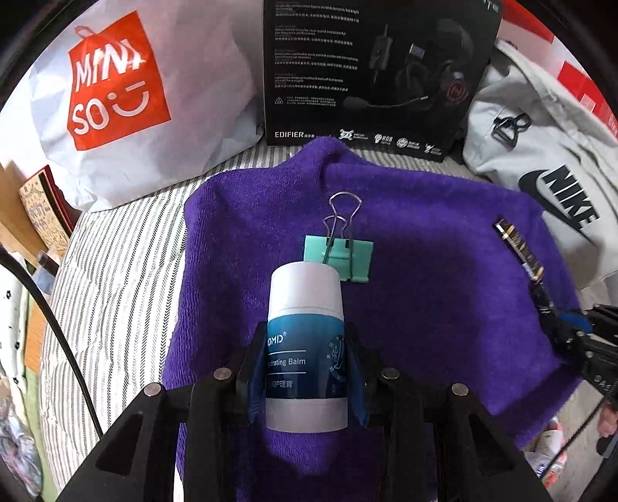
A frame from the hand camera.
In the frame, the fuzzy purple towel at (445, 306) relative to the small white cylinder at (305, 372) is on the right.
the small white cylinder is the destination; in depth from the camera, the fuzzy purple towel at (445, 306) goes closer
